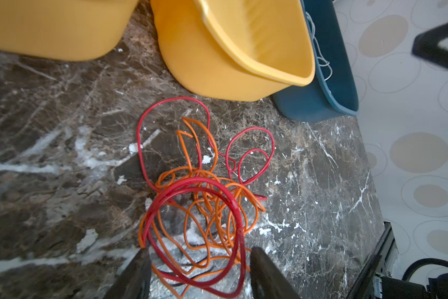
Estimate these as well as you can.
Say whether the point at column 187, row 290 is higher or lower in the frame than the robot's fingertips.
In the frame, the point at column 187, row 290 appears lower than the robot's fingertips.
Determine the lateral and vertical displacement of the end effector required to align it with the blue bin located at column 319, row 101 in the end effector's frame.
It's 144mm right and 48mm up.
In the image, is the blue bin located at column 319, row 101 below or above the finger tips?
The blue bin located at column 319, row 101 appears above the finger tips in the image.
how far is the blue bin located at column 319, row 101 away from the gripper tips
Something like 215mm.
